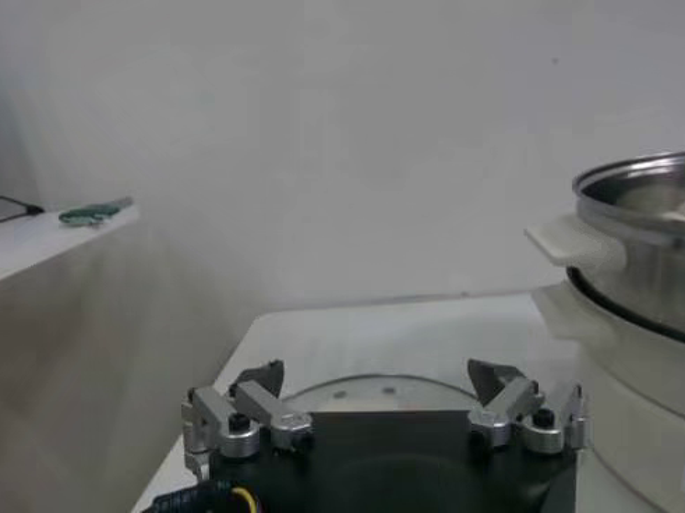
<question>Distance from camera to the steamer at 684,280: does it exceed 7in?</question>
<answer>Yes</answer>
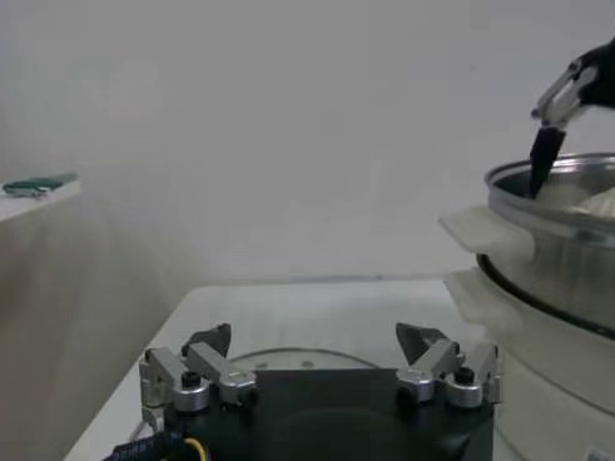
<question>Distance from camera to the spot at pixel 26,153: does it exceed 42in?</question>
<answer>No</answer>
